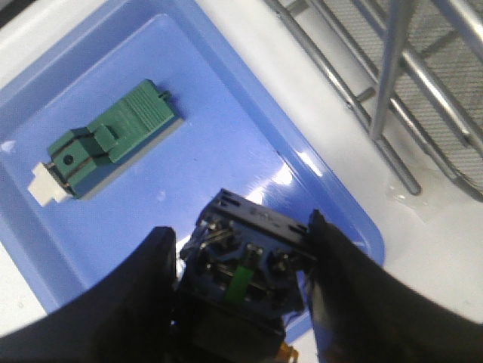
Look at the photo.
[request] Give me the range from the camera to the green block at x=83, y=154.
1) 43 centimeters 2) 30 centimeters
[reply] 2
[request] Looking at the picture, what's the actual width of the green block at x=83, y=154?
1) 4 centimeters 2) 9 centimeters
[reply] 1
[request] Longest visible extent of the green block at x=83, y=154?
1) 11 centimeters 2) 19 centimeters
[reply] 1
